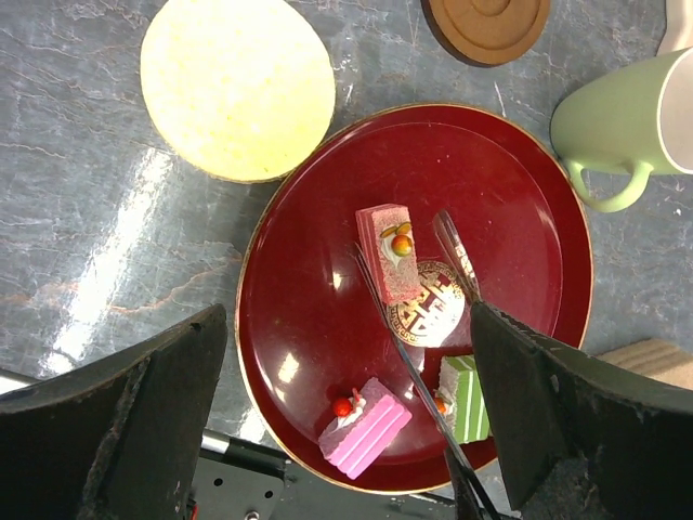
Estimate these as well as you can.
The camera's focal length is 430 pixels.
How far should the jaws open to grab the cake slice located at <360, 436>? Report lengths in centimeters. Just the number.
6.5

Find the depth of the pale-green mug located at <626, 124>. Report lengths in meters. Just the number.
0.283

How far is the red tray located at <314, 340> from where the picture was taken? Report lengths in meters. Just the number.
0.315

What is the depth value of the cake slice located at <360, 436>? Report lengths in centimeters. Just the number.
30.9

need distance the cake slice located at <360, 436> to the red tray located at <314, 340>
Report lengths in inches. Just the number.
3.0

